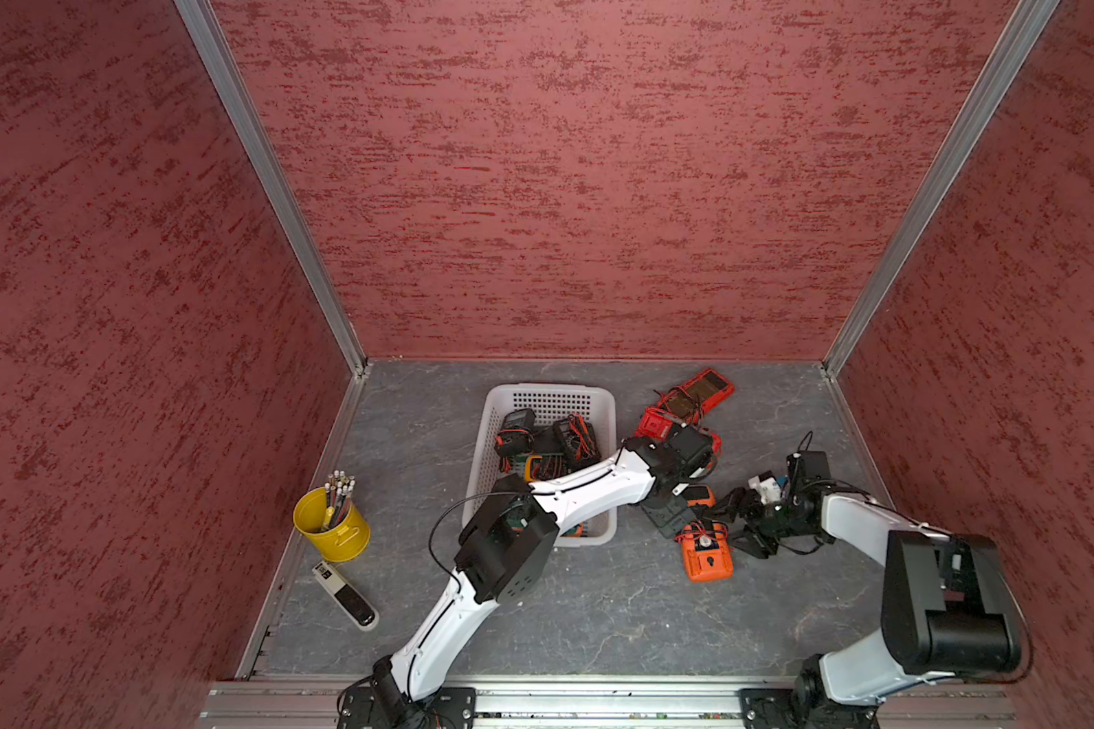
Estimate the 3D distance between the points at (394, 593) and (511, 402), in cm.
42.5
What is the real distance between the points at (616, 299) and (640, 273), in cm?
8.2
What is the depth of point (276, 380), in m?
0.937
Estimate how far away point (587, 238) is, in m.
1.002
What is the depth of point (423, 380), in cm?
120.3
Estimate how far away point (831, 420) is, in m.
1.134
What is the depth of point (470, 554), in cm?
58.6
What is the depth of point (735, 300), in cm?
112.9
